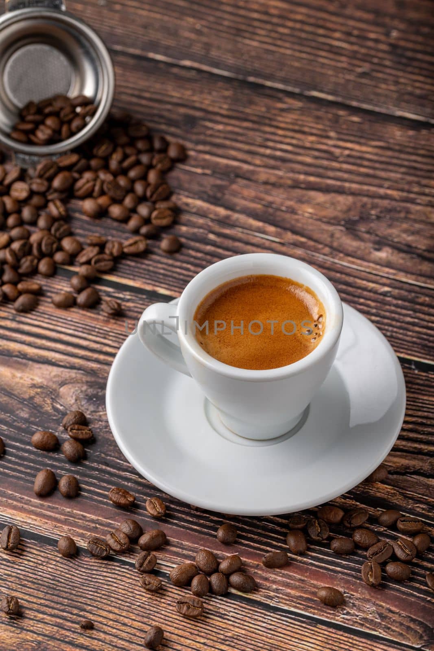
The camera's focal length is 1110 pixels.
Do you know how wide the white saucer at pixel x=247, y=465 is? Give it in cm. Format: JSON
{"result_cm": 12.0}

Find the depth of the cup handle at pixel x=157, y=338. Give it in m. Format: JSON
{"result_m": 0.457}

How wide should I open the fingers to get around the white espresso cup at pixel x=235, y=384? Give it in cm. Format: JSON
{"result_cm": 6.7}

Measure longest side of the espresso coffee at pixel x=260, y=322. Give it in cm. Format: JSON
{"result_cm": 5.4}

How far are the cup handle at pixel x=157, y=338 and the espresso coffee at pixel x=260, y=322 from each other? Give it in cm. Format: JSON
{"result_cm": 4.3}

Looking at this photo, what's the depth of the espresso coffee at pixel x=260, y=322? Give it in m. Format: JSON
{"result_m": 0.453}

